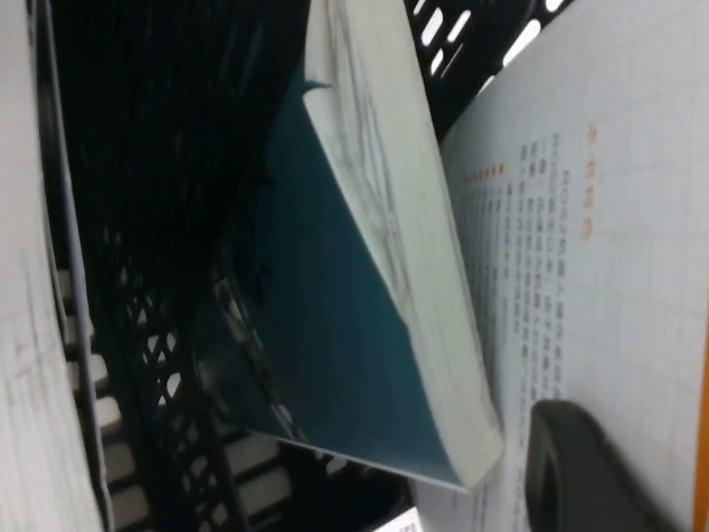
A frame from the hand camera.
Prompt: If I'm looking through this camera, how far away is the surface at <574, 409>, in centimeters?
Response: 10.5

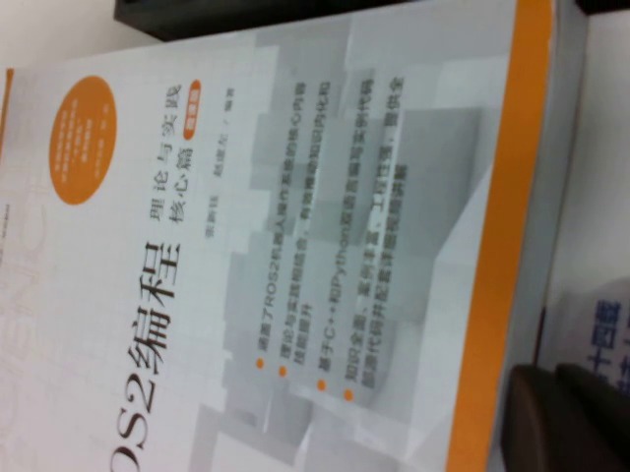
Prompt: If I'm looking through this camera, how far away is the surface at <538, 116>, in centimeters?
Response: 11.2

